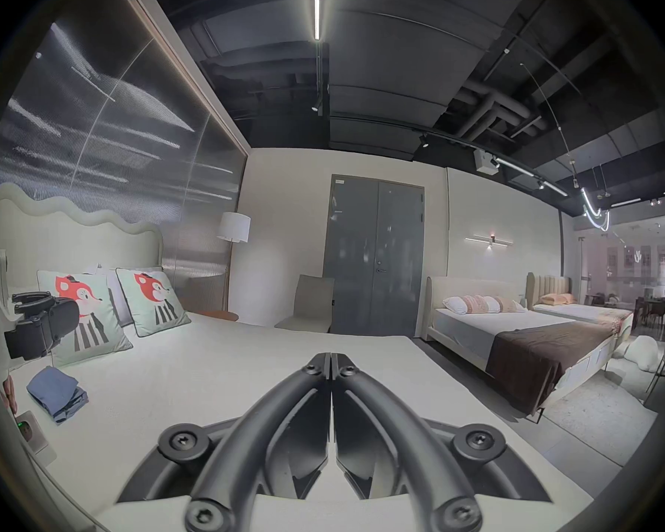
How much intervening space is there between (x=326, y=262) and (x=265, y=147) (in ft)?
6.874

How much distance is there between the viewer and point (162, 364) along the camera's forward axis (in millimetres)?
584

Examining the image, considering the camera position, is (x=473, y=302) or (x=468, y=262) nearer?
(x=473, y=302)

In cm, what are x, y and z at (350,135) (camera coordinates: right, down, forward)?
(24.7, -182.9, 258.2)

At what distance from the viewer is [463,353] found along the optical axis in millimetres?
1815

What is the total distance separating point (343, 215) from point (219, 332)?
7.609 ft

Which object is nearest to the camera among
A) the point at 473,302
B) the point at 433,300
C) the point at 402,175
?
the point at 473,302

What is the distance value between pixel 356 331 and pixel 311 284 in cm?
125.3

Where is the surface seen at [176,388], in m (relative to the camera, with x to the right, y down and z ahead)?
(-0.501, 0.394, 0.479)

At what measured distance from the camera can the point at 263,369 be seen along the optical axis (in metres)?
0.758

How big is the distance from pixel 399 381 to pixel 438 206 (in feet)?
9.877

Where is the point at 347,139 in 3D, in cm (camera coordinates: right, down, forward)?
(21.8, -182.9, 270.0)

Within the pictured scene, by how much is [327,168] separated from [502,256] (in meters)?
3.371

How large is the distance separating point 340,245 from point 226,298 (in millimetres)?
1812

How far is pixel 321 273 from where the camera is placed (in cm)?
292.2

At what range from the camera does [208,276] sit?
232.0 cm

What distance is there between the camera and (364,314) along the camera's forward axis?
9.658 feet

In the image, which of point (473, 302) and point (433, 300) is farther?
point (433, 300)

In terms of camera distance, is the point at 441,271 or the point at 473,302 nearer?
the point at 473,302

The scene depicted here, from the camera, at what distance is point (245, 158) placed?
2.915 meters

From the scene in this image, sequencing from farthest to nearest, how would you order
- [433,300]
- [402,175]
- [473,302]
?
[402,175], [433,300], [473,302]

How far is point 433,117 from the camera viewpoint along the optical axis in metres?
1.885

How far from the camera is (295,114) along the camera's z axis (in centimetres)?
295.4
